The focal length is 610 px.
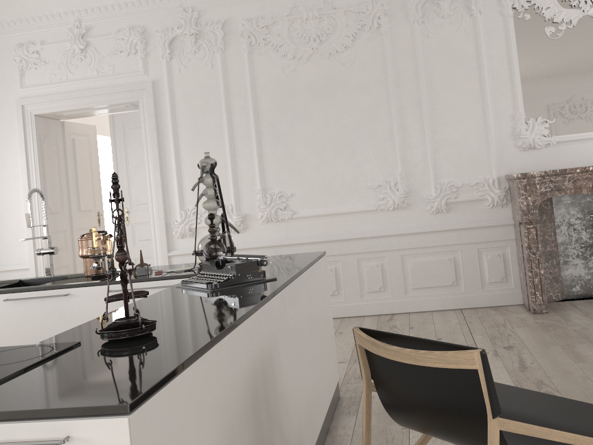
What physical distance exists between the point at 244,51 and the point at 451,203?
2.58 m

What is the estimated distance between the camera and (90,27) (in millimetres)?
6423

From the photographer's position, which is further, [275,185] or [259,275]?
[275,185]

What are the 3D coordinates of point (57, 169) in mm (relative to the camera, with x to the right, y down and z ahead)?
(-2732, -605, 7009)

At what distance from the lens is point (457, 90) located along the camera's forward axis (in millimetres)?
5765

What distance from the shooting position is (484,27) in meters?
5.68

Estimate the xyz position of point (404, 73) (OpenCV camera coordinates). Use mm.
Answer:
(1065, -1469, 5850)

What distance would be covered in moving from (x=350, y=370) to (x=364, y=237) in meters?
1.91

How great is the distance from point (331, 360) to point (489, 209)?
9.58 feet

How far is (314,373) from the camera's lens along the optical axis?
2.99 m

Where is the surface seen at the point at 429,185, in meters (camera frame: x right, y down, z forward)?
(1.30, -0.36, 5.87)

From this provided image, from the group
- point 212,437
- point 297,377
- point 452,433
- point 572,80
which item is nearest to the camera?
point 212,437

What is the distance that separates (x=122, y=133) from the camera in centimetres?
703

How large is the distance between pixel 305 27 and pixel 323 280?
335 centimetres

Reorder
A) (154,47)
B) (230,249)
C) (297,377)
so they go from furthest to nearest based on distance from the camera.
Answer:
(154,47) → (230,249) → (297,377)

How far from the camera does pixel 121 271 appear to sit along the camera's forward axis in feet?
6.32

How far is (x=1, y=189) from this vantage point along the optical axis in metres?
6.71

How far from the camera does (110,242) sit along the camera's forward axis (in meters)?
3.66

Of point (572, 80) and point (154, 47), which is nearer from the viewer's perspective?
point (572, 80)

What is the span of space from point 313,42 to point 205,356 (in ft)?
16.2

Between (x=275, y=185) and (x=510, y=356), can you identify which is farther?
(x=275, y=185)

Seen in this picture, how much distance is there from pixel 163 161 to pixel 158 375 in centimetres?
524

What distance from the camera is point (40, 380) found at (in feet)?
4.62
